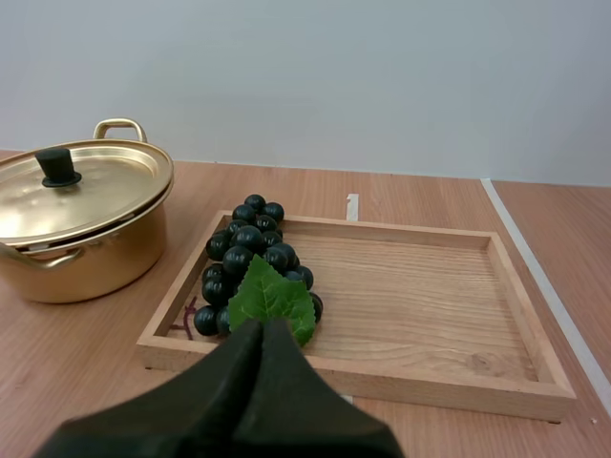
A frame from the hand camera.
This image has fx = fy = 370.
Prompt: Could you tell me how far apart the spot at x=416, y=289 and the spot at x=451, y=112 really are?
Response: About 23.8 cm.

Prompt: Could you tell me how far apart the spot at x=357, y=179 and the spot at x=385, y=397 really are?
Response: About 28.9 cm.

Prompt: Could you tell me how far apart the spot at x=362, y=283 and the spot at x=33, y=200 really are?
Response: About 25.8 cm.

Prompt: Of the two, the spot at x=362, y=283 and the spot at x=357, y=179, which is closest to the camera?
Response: The spot at x=362, y=283.

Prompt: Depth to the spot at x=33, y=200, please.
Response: About 27.2 cm.

